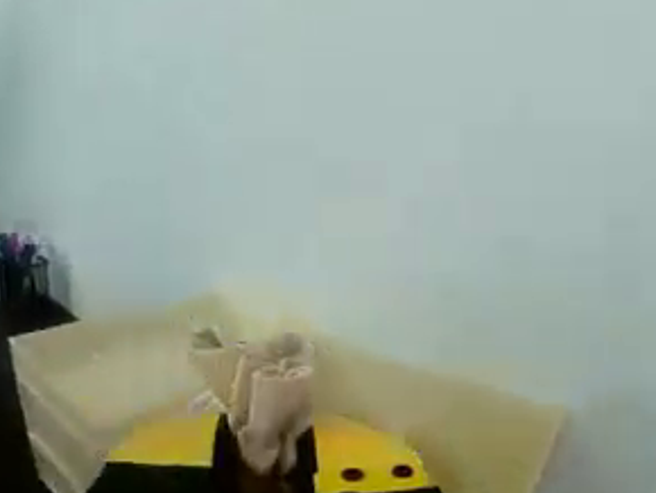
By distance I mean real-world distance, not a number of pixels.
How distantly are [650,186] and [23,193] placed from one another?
2.964 feet

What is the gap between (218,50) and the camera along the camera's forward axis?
0.428 metres

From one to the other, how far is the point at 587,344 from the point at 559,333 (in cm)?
2.1

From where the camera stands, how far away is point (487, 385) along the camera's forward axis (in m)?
0.328

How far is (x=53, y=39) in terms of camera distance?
24.47 inches

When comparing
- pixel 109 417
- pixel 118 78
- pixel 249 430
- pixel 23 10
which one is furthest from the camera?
pixel 23 10

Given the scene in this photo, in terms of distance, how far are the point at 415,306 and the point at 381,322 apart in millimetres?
33

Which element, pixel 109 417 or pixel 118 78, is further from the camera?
pixel 118 78

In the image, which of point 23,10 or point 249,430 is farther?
point 23,10

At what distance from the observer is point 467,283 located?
0.329 meters

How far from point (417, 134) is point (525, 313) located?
14.7 cm

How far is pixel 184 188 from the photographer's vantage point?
0.480 m

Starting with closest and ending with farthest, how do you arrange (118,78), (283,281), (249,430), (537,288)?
(249,430) → (537,288) → (283,281) → (118,78)

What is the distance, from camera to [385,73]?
33.8 cm

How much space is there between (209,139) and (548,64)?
318mm

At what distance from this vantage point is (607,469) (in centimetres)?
28.0

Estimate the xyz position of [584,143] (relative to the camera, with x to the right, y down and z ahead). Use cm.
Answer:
(16.4, -6.0, 26.8)

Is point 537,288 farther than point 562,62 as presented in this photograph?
Yes

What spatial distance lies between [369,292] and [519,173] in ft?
0.484

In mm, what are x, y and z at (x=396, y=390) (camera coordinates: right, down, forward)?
(54, 110, 355)

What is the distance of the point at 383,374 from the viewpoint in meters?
0.363

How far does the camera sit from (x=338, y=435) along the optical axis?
9.6 cm

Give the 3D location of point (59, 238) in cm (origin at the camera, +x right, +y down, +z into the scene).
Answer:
(-41.8, -0.5, 66.9)
